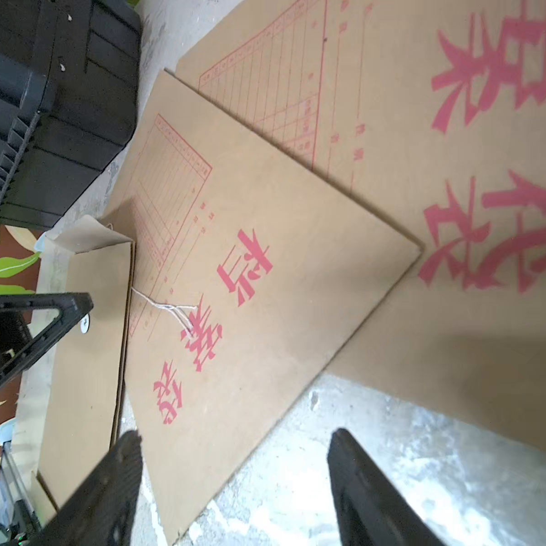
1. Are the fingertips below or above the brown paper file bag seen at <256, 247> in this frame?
The fingertips appear below the brown paper file bag seen at <256, 247> in the frame.
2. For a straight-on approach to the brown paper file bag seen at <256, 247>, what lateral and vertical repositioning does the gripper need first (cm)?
Shift 1.3 centimetres to the right and 1.7 centimetres up.
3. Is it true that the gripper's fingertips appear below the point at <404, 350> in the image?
Yes.
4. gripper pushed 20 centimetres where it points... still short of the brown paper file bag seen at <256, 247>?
no
